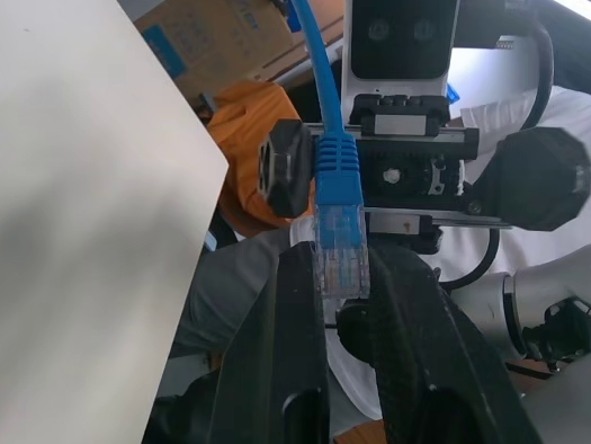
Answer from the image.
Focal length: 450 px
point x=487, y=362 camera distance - 63 mm
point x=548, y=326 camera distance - 284 mm
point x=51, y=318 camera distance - 244 mm
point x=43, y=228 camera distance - 266 mm
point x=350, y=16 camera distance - 178 mm
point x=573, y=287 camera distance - 276 mm
